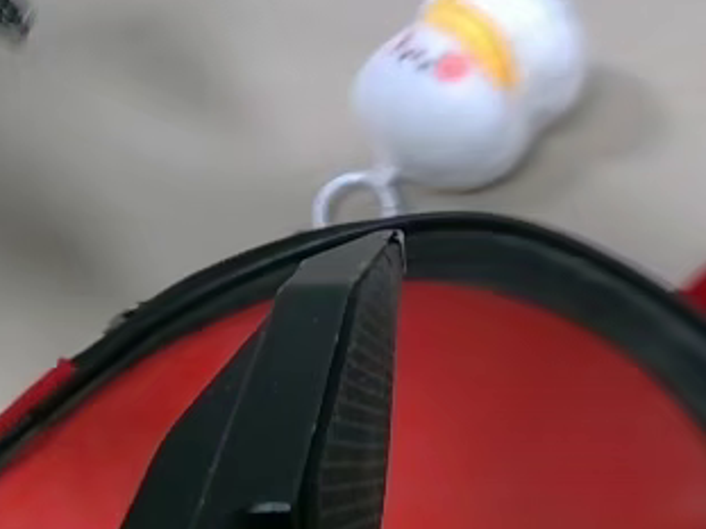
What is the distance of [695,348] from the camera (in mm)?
180

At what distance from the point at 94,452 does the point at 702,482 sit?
4.78 inches

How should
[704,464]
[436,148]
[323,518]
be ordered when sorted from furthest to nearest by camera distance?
[436,148] → [704,464] → [323,518]

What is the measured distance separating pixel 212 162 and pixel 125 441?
0.102 m

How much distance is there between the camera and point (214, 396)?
0.245ft

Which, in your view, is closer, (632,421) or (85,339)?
(632,421)

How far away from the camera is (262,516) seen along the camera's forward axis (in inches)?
2.55

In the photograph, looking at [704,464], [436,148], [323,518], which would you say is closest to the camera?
[323,518]

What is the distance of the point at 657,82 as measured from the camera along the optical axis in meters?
0.255

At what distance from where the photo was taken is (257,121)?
28.0cm

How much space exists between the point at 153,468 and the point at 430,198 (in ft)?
0.582

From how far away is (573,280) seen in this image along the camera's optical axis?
0.651 ft

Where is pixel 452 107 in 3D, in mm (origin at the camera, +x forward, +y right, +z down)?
(219, 25, -39)

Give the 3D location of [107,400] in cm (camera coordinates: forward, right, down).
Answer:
(20.2, -5.1, 2.8)

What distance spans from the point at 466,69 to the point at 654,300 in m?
0.075

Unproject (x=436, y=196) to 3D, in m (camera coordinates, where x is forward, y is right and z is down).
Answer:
(0.241, 0.023, -0.018)

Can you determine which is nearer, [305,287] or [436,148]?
[305,287]

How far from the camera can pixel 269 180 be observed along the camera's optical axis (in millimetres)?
263

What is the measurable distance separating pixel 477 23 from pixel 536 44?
1.6 centimetres

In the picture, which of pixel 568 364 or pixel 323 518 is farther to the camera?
pixel 568 364

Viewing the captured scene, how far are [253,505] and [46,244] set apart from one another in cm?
21.7

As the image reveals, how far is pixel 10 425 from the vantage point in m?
0.197

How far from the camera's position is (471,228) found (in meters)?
0.214
